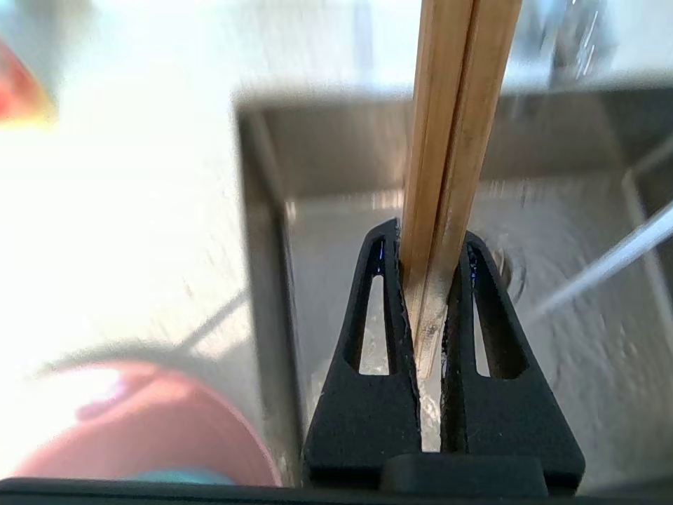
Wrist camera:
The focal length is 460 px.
point <13, 337> observed depth: 0.294 metres
point <26, 200> observed depth: 0.319 metres
point <34, 151> observed depth: 0.329 metres
point <305, 69> observed depth: 0.366 metres
point <329, 199> observed depth: 0.532 metres
